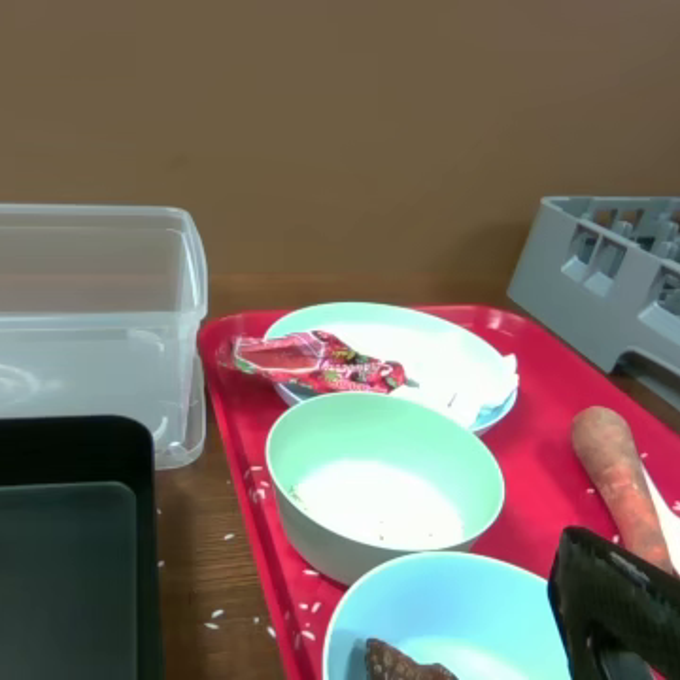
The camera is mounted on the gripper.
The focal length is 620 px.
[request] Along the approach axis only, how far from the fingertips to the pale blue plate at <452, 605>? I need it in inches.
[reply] Approx. 4.6 in.
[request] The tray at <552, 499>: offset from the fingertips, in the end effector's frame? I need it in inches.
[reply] Move the gripper 6.9 in to the right, 6.7 in down and 8.4 in forward.
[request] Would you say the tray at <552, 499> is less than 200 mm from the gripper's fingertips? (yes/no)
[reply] no
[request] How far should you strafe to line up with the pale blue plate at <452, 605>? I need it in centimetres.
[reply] 8.5 cm to the right, roughly.
